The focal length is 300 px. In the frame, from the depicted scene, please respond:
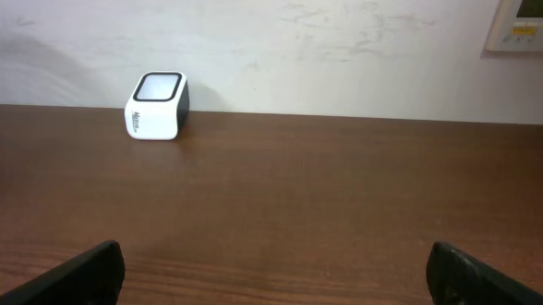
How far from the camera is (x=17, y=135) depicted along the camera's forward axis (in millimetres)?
538

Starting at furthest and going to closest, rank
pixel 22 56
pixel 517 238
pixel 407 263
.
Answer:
pixel 22 56 > pixel 517 238 > pixel 407 263

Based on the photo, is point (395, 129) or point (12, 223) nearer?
point (12, 223)

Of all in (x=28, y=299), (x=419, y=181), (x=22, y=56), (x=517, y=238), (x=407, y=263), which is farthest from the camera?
(x=22, y=56)

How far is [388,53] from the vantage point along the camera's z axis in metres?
0.548

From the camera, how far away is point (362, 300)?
266mm

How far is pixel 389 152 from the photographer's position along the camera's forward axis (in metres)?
0.490

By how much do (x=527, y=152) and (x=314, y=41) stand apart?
405 millimetres

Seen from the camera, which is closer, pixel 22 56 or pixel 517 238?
pixel 517 238

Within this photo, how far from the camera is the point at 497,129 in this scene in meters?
0.565

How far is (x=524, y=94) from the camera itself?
22.02 inches

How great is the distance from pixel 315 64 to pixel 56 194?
0.467 metres

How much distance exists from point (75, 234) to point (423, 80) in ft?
1.984

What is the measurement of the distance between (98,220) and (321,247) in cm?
26.0

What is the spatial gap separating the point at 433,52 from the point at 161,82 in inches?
19.72

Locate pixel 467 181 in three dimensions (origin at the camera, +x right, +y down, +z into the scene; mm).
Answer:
(278, 42, 422)

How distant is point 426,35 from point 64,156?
64.7 centimetres

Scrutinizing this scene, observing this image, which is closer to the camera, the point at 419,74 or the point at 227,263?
the point at 227,263

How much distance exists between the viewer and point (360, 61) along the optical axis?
56.0cm

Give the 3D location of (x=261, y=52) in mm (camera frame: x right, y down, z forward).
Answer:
(-18, -193, 570)

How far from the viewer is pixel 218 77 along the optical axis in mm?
603

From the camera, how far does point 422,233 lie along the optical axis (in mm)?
336

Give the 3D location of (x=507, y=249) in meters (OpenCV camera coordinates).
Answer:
(0.251, 0.103, 0.318)
